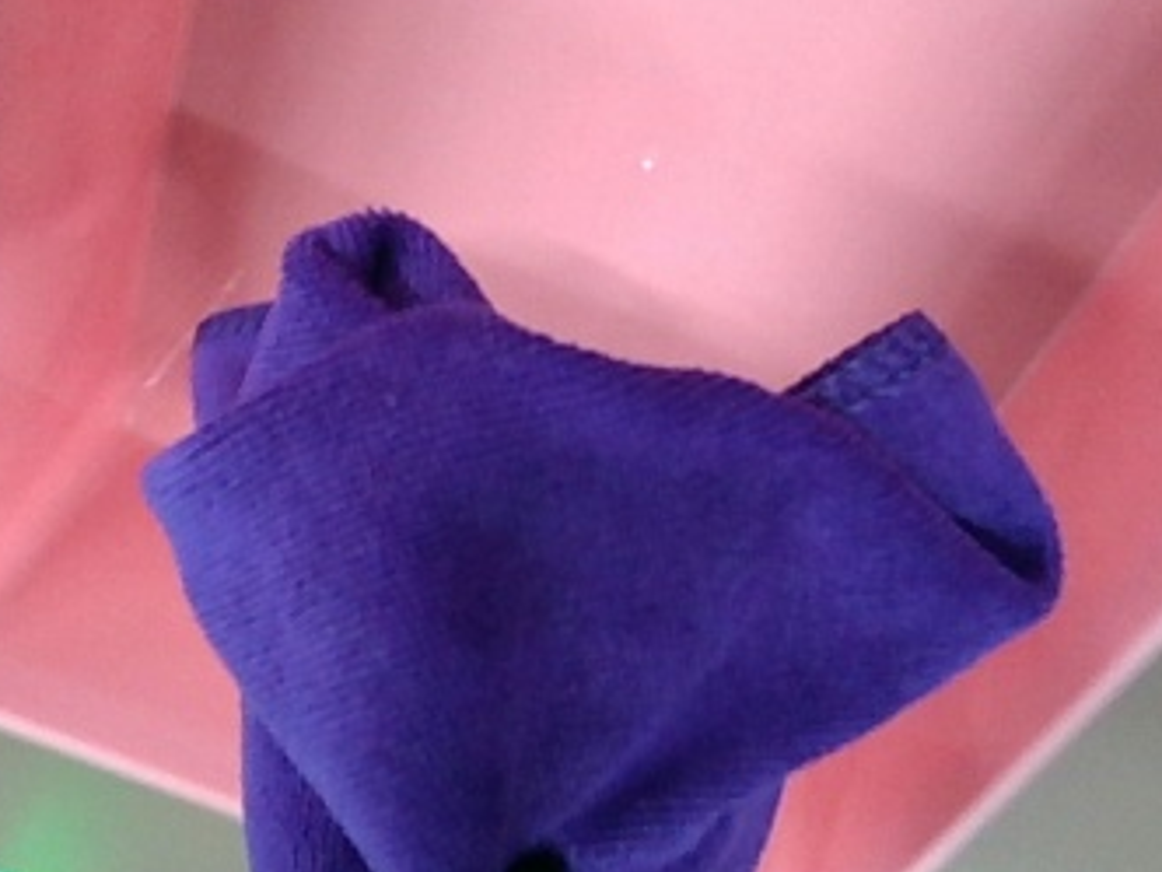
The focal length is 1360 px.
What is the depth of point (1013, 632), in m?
0.146
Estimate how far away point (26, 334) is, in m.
0.307
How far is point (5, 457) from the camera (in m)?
0.328
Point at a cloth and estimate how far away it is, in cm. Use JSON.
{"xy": [530, 590], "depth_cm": 13.7}
